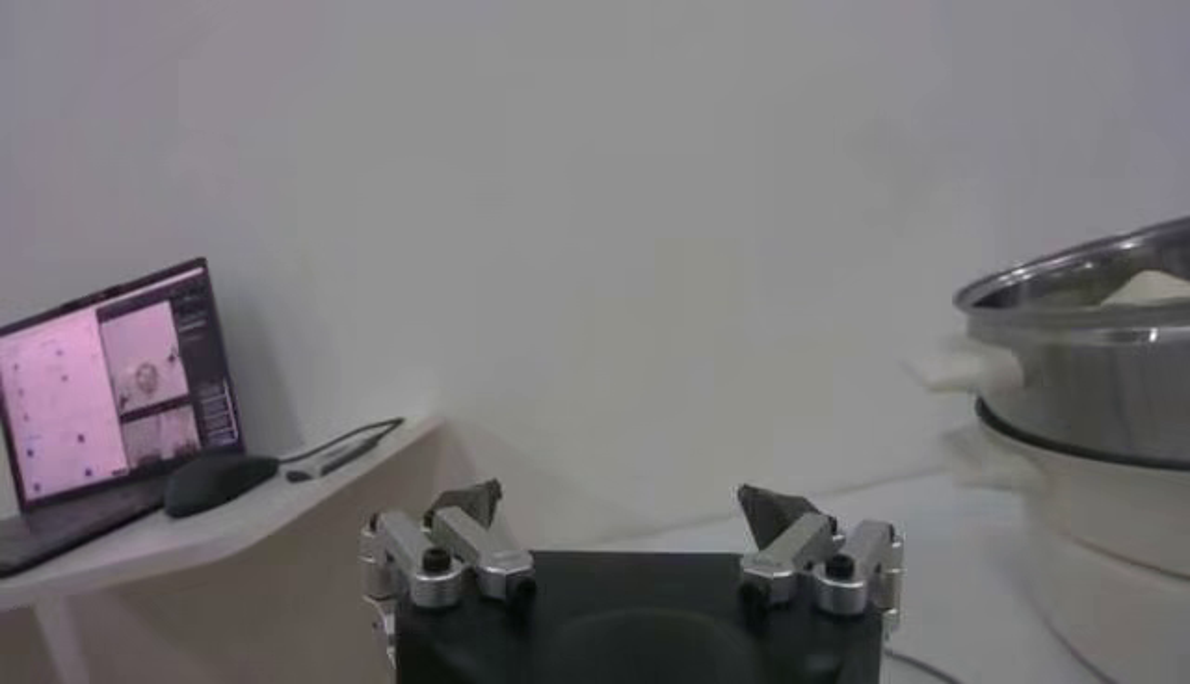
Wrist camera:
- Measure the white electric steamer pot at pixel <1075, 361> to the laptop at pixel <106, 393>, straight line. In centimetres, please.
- 97.7 cm.
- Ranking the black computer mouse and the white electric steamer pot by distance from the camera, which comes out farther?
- The black computer mouse.
